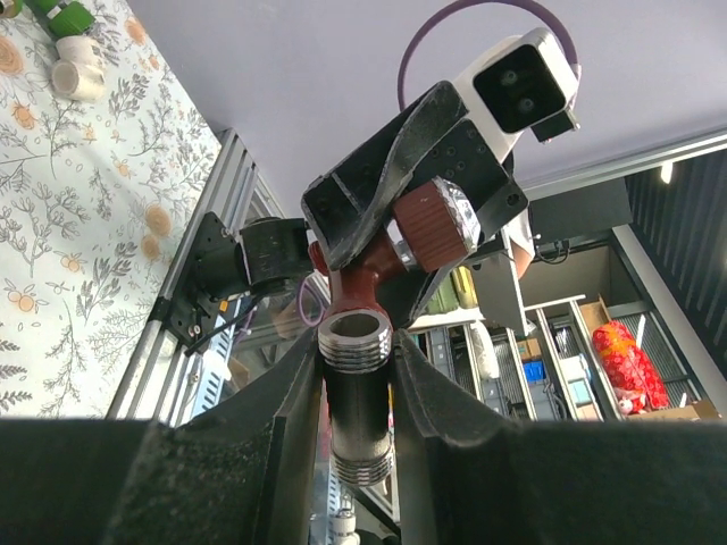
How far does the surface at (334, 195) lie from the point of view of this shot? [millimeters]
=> About 230 millimeters from the camera.
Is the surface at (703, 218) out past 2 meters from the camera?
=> Yep
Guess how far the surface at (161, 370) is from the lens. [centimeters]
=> The surface at (161, 370) sits about 46.0 centimeters away.
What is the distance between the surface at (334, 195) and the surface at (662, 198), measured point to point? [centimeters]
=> Roughly 475.6 centimeters in a straight line.
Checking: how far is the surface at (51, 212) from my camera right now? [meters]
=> The depth is 0.380 meters.
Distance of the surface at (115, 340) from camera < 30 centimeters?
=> Nope
